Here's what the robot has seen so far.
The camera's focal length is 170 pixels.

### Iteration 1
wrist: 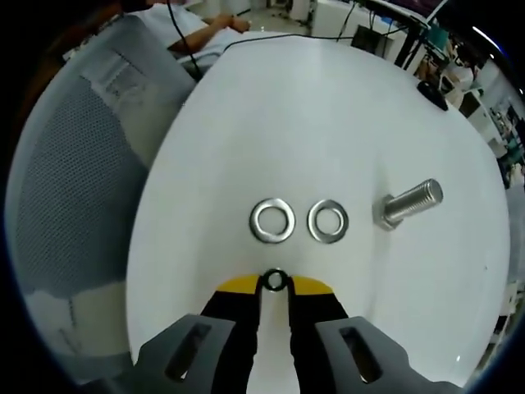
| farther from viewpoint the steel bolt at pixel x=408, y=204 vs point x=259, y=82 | Point x=259, y=82 |
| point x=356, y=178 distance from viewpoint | 14.4 cm |
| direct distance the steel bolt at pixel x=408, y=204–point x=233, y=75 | 24.7 cm |

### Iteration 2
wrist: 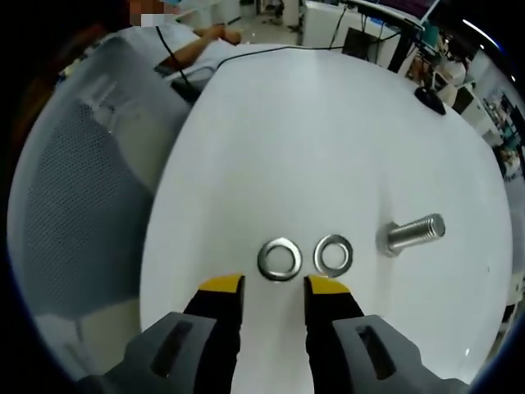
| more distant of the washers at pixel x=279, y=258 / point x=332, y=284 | The washers at pixel x=279, y=258 |
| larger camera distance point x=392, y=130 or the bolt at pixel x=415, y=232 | Point x=392, y=130 |
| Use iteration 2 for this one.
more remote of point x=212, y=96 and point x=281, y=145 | Point x=212, y=96 |

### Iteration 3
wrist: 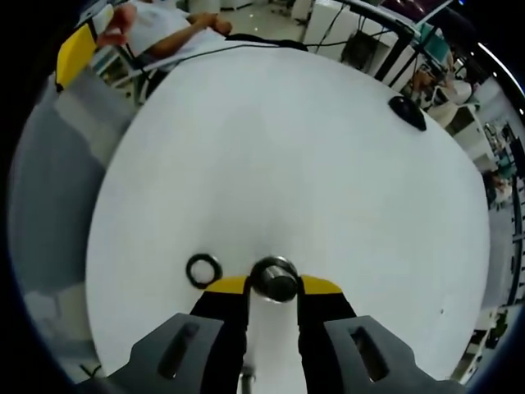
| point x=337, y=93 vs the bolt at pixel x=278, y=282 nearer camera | The bolt at pixel x=278, y=282 |
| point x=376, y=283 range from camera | 15.4 cm |
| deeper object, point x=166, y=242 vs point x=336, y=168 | Point x=336, y=168 |

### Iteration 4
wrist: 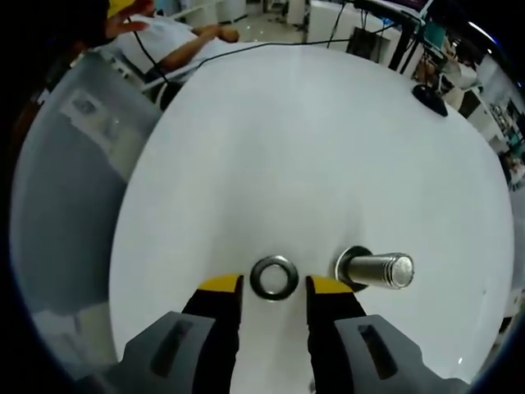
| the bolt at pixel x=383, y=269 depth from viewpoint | 6.5 cm |
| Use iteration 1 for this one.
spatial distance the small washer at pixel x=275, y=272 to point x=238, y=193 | 6.8 cm |
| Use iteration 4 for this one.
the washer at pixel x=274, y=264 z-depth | 12.3 cm |
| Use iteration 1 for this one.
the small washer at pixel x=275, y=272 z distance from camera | 12.1 cm |
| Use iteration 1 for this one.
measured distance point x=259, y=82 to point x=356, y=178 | 16.3 cm |
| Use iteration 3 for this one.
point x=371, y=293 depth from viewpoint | 15.0 cm |
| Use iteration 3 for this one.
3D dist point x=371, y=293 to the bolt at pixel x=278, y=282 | 14.0 cm |
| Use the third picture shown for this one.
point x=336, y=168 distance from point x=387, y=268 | 13.6 cm |
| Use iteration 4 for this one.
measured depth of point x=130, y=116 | 15.7 cm |
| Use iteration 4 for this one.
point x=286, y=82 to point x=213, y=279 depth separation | 10.0 cm |
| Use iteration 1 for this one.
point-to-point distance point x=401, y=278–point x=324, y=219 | 10.1 cm |
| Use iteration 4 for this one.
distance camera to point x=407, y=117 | 17.6 cm |
